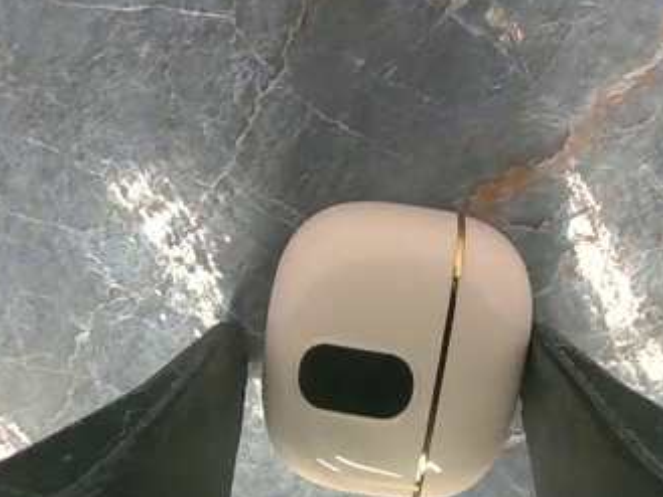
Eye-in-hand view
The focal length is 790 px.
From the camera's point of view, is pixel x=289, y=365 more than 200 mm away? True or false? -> false
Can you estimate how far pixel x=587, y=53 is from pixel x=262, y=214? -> Somewhere around 64 mm.
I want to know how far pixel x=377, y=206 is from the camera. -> Approximately 139 mm.
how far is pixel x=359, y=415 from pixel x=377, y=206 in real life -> The distance is about 36 mm.
